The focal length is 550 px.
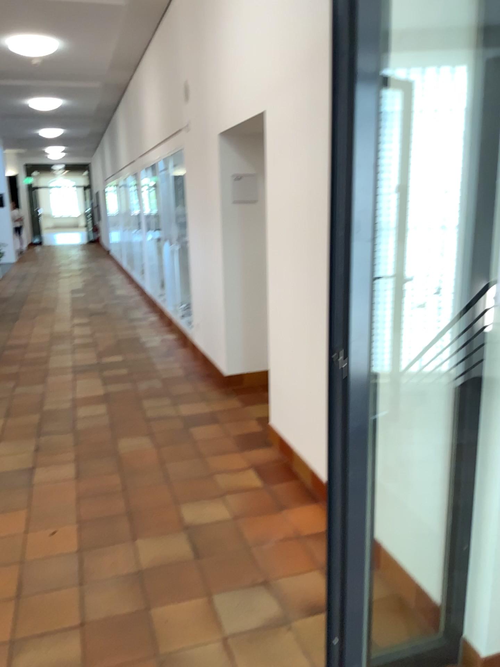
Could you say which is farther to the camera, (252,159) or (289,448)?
(252,159)

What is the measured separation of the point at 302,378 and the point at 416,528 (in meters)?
1.11

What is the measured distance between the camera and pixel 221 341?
4.75m

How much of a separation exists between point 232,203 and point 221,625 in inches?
128

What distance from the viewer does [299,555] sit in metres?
2.59

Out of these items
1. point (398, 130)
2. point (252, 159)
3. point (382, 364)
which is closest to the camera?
point (398, 130)

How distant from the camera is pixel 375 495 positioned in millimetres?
2367

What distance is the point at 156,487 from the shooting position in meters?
3.21

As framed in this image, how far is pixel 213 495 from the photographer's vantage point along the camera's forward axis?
3.11 metres

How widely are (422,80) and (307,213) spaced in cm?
111

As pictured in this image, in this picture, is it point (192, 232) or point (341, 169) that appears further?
point (192, 232)

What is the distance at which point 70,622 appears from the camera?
7.11 ft

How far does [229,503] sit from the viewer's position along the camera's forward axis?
9.93ft

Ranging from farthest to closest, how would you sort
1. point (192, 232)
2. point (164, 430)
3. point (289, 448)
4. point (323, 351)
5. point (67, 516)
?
point (192, 232) → point (164, 430) → point (289, 448) → point (67, 516) → point (323, 351)

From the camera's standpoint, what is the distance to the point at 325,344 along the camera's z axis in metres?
1.58

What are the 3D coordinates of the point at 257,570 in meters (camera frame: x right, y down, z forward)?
(0.04, 1.09, 2.47)

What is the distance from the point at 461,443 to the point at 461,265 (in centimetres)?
54

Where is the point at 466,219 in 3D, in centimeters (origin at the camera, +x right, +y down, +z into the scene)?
(65, -32, 165)

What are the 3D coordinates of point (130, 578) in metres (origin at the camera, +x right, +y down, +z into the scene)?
(-0.52, 1.10, 2.42)

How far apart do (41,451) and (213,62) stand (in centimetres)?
304

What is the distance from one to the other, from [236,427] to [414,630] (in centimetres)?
214

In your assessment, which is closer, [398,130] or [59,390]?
[398,130]

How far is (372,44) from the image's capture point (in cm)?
126
